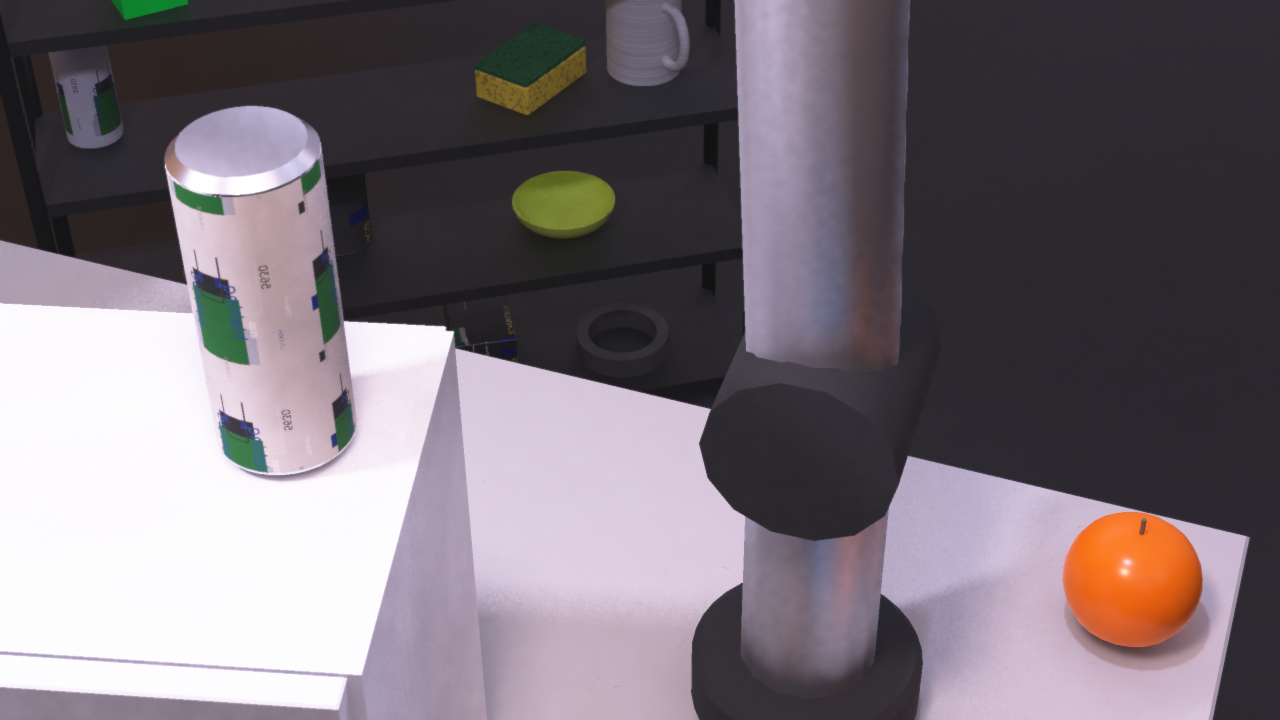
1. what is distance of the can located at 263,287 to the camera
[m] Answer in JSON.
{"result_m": 0.689}
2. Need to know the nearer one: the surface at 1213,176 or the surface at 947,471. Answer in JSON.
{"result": "surface at 947,471"}
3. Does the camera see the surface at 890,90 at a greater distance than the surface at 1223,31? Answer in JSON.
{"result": false}
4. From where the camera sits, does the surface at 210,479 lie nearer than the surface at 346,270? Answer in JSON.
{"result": true}
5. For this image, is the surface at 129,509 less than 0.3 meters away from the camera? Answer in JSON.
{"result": false}
